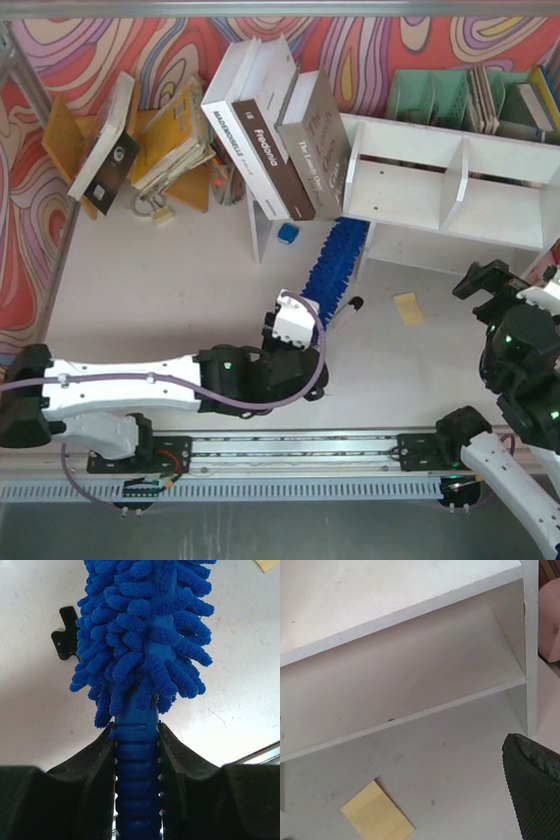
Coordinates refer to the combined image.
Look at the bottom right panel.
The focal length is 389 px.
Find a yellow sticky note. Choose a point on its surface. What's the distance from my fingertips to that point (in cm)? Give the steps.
Where the fingertips would meet: at (381, 739), depth: about 14.9 cm
Yellow sticky note: at (378, 819), depth: about 44.1 cm
Ahead = object depth - fingertip depth = 44.1 - 14.9 = 29.2 cm
Right of the fingertips: about -0.7 cm
Down from the fingertips: about 12.5 cm
Straight-line distance = sqrt(ahead^2 + right^2 + down^2) = sqrt(29.2^2 + (-0.7)^2 + 12.5^2) = 31.8 cm
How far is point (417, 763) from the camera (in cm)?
46.8
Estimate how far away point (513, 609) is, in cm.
34.4
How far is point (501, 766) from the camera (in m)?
0.435
